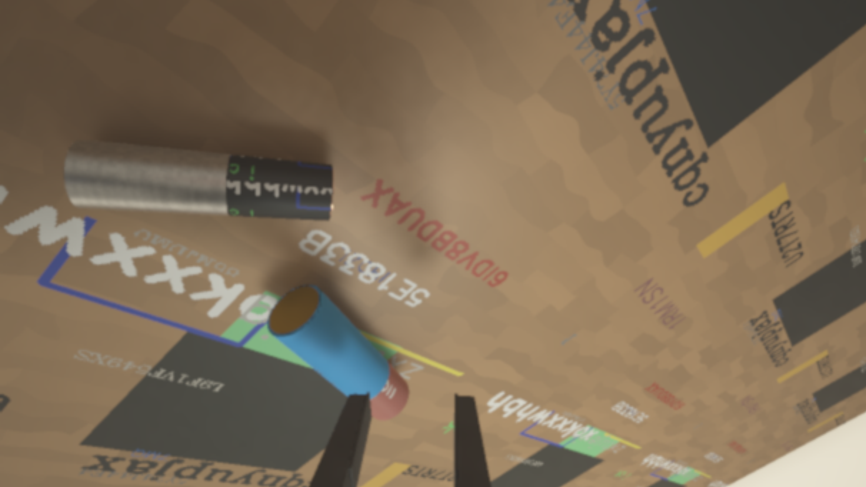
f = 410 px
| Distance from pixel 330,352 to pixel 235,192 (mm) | 58 |
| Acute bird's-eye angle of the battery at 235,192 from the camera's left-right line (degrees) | 13 |
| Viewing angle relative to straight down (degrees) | 42 |
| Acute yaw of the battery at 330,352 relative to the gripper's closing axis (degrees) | 69 |
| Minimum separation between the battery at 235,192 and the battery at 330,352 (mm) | 28 |
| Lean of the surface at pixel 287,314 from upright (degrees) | 0 |
